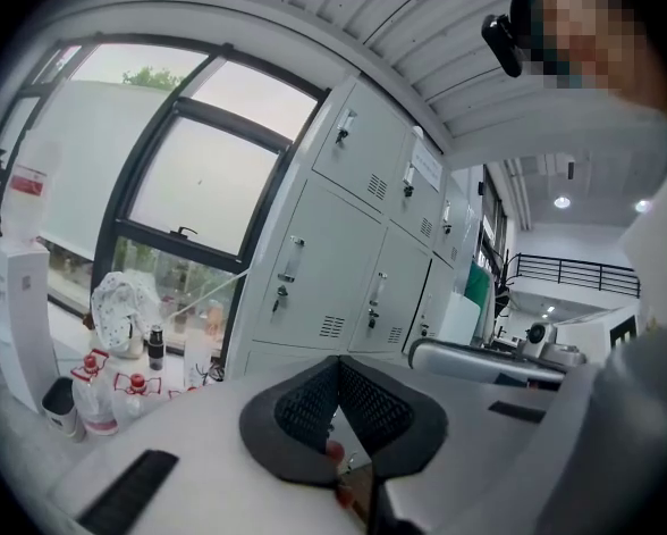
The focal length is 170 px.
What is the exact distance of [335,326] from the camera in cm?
47.8

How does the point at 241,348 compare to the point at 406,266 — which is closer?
the point at 241,348

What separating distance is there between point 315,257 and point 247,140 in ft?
3.443

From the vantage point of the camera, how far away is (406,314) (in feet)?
2.076

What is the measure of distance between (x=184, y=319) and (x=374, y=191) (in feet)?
4.069

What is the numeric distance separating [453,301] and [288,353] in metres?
0.844

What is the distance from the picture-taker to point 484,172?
2.898 meters

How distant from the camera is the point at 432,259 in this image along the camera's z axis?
2.230 feet

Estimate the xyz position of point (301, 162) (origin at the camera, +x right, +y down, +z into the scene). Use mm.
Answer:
(-82, -262, 388)

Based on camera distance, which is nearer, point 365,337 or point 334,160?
point 334,160

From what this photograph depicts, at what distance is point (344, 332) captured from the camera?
0.496 m

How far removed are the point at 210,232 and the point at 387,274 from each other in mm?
980

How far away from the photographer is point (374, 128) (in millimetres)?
477

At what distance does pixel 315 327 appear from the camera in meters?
0.449

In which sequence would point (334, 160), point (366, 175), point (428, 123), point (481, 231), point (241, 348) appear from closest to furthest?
point (241, 348), point (334, 160), point (366, 175), point (428, 123), point (481, 231)

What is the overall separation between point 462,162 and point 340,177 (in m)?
1.763

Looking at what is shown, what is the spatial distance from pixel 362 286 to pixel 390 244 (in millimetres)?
175

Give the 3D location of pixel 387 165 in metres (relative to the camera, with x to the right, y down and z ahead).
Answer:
(0.180, -0.346, 0.513)

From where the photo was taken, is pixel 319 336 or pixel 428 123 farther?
pixel 428 123

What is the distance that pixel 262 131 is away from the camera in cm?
90.5

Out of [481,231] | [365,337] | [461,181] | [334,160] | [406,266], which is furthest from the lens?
[481,231]

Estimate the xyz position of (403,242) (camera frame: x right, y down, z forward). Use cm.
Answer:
(24.8, -9.0, 57.9)

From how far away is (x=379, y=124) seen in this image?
484mm
